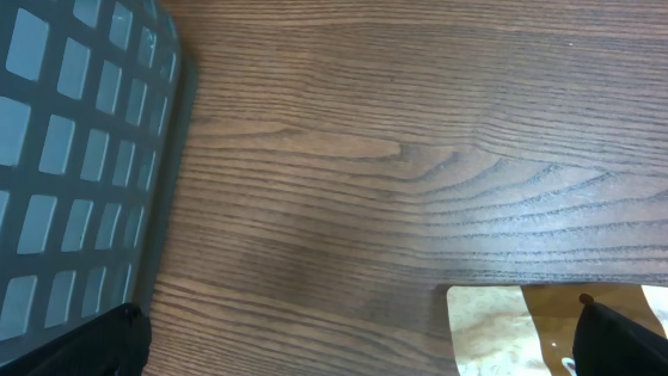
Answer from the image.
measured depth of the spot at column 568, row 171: 241 mm
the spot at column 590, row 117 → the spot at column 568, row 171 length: 39 mm
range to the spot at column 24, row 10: 160 mm
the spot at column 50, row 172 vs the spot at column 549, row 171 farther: the spot at column 549, row 171
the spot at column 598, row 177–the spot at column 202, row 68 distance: 296 mm
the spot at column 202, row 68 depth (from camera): 314 mm
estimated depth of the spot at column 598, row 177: 237 mm
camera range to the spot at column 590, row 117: 243 mm
